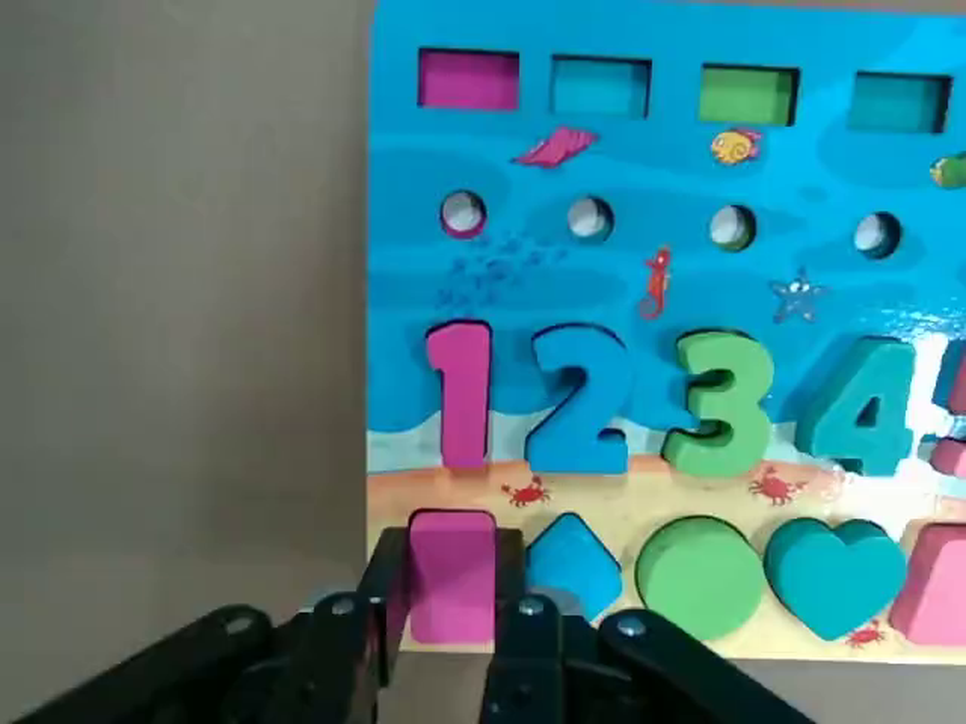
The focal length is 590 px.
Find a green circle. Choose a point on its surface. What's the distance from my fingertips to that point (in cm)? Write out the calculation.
Where the fingertips would meet: at (454, 560), depth ≈ 15.6 cm
Green circle: at (698, 576), depth ≈ 15.9 cm
Forward = object depth - fingertip depth = 15.9 - 15.6 = 0.3 cm
Right of the fingertips ≈ 6.6 cm
Down from the fingertips ≈ 0.6 cm
Straight-line distance = sqrt(forward^2 + right^2 + down^2) = sqrt(0.3^2 + 6.6^2 + 0.6^2) = 6.6 cm
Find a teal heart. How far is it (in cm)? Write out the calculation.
Pixel: (833, 576)
Edge pixels: (788, 522), (879, 613)
Apparent span = sqrt((879 - 788)^2 + (613 - 522)^2) = 129 px
Physical span ≈ 3.6 cm
Distance = focal length * physical span / apparent span = 590 * 3.6 / 129 = 16.5 cm
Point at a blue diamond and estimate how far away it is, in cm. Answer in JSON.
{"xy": [574, 564], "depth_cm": 15.9}
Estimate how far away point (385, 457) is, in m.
0.158
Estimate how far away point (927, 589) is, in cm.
16.2
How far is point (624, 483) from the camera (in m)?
0.160
